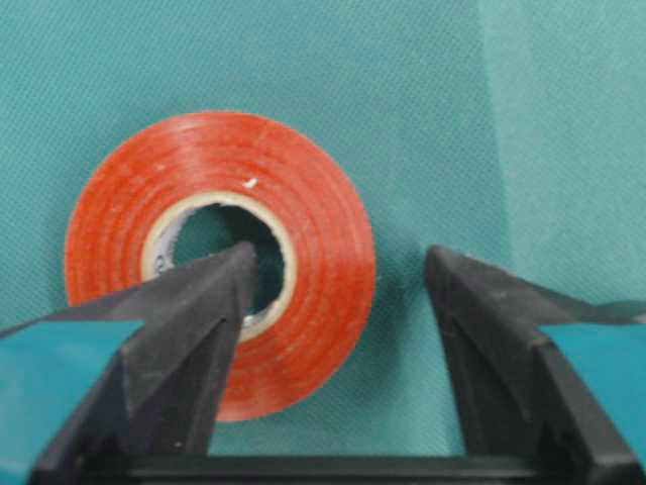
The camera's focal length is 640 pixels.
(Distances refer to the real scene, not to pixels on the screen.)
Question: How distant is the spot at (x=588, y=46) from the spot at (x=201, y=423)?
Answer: 13.0 cm

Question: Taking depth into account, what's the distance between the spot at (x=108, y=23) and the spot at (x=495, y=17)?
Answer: 9.7 cm

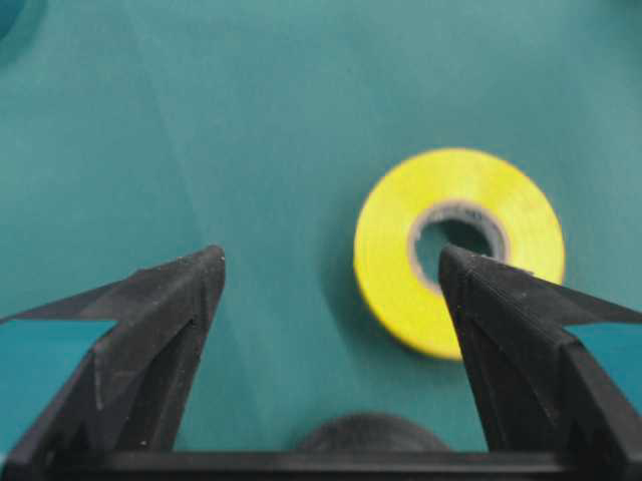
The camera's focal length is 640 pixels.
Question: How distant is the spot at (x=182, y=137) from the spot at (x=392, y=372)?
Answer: 12.7 cm

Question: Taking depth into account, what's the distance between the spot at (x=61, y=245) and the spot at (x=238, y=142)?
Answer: 8.2 cm

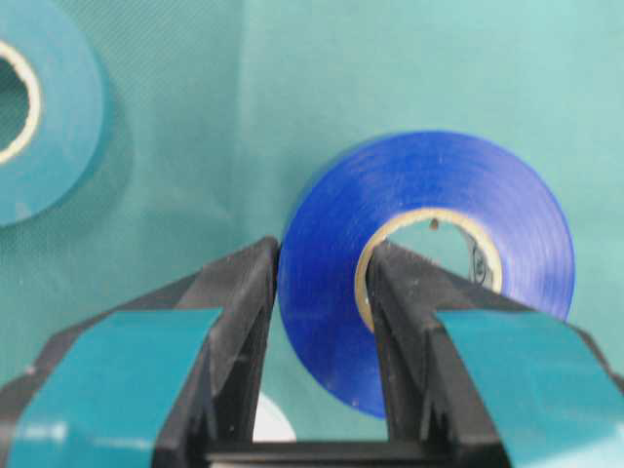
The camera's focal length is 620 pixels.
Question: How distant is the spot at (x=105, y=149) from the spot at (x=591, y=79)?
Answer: 16.9 cm

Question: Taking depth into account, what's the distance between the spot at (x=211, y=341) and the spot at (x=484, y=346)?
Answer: 3.9 cm

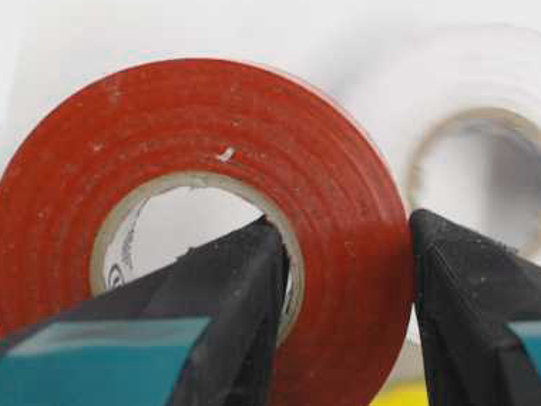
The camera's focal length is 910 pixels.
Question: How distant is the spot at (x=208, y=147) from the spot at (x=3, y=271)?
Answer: 3.8 cm

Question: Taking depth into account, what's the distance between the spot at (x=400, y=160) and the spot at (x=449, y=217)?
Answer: 2.6 cm

